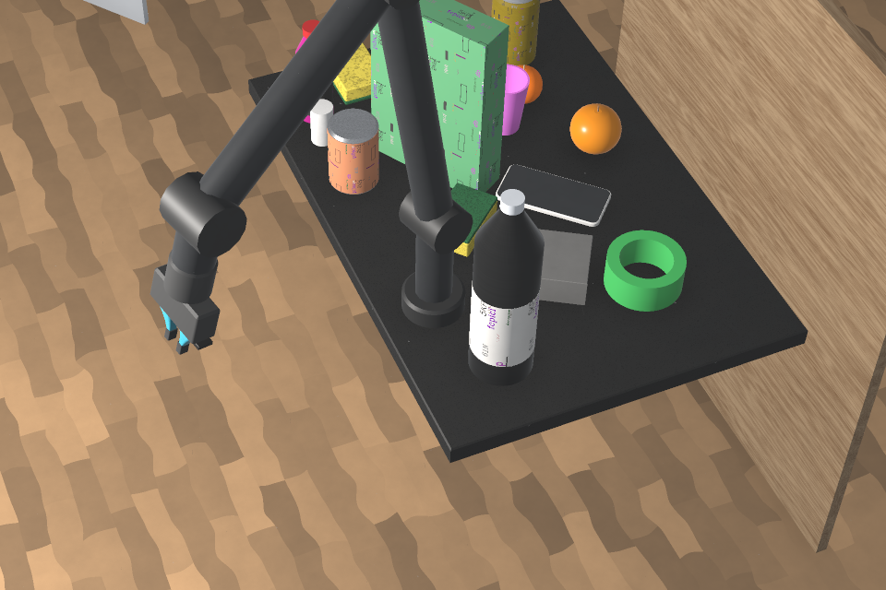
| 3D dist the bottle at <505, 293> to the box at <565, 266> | 0.24 metres |
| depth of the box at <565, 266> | 2.47 metres |
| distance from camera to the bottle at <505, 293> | 2.25 metres |
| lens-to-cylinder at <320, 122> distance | 2.65 metres |
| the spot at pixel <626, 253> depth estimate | 2.51 metres |
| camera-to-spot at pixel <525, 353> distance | 2.35 metres |
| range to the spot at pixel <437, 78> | 2.50 metres |
